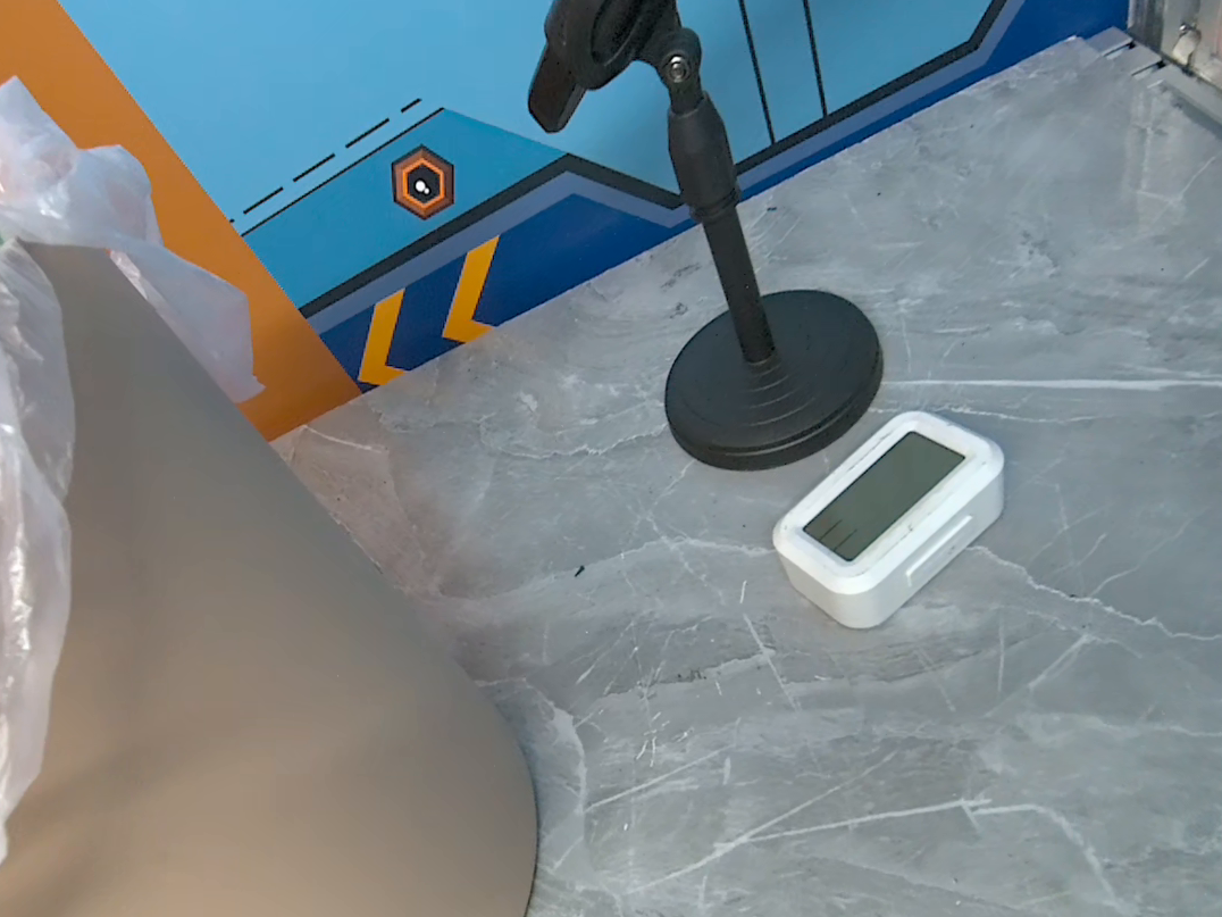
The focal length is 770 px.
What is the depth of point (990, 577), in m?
0.317
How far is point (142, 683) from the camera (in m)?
0.170
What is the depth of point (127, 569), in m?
0.166
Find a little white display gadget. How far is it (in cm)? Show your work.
Pixel: (912, 494)
Edges: (805, 595), (979, 436)
Apparent span = √((979 - 805)² + (595 - 436)²) = 236 px
Physical span ≈ 9.4 cm
Distance from the camera = focal length × physical span / apparent span = 770 × 9.4 / 236 = 30.7 cm
